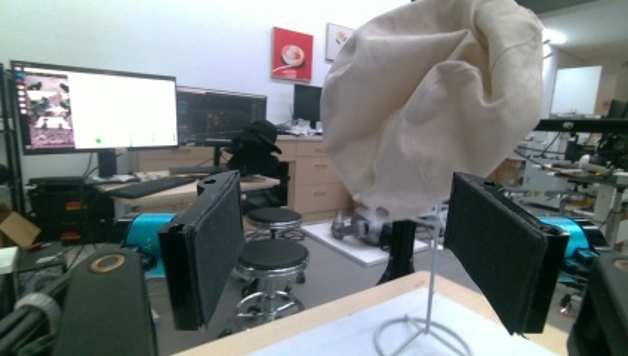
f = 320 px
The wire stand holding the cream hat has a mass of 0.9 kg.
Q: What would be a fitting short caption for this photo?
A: Cream hat on a wire stand
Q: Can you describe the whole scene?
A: In the foreground, two black gripper jaws with blue parts frame a cream fabric hat on a wire stand, which rests on a white-topped table with a wooden edge. Behind it are round black stools, desks with monitors and wooden drawers. A red picture hangs on the pale wall.
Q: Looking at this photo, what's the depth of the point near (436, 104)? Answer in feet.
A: approx. 0.9 feet
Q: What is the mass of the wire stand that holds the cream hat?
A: The wire stand has a mass of 0.9 kg.
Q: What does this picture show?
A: A cream fabric hat sits on a thin wire stand between two black gripper jaws in a room with desks and monitors.
